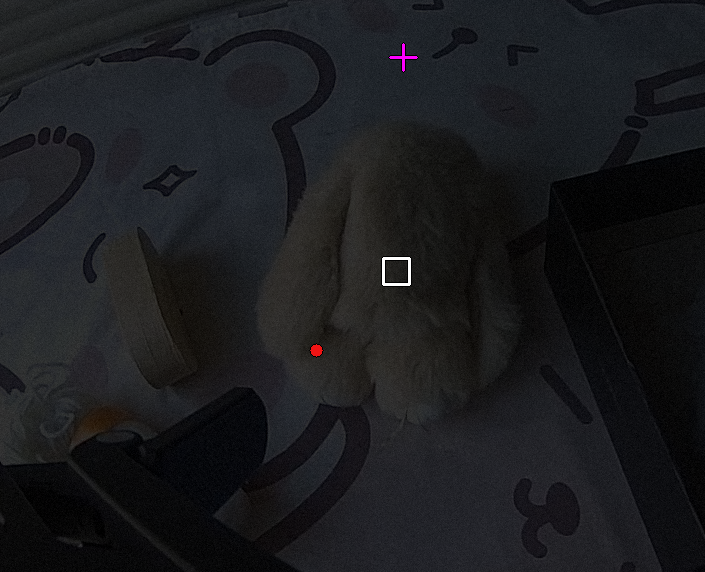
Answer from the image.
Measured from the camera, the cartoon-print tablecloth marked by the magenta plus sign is 47.5cm away.
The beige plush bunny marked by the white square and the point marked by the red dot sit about 5.4cm from each other.
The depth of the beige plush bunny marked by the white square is 29.9cm.
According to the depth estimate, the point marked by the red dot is 31.7cm from the camera.
